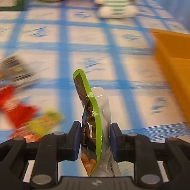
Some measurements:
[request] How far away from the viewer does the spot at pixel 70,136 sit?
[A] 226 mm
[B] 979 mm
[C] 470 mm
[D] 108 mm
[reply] [D]
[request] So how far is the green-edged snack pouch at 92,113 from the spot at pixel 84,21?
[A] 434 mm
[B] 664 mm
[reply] [A]
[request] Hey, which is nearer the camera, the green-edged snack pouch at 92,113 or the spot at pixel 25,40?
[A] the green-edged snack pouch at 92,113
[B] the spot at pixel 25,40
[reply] [A]
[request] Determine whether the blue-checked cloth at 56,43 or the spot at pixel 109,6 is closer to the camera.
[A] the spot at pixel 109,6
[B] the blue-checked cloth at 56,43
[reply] [B]
